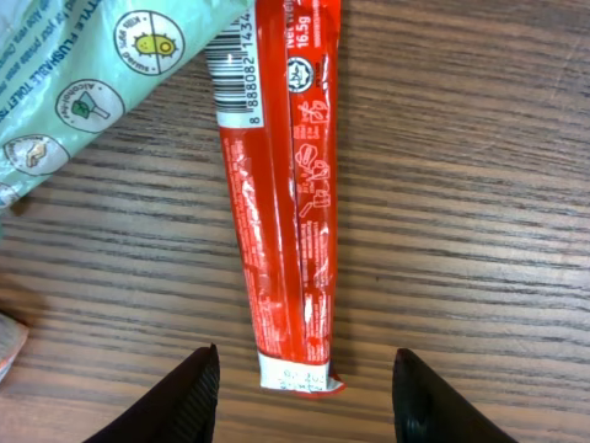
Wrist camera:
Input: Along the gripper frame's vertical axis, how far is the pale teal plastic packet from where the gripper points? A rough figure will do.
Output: About 7 cm up.
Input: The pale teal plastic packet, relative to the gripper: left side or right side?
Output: I'd say left.
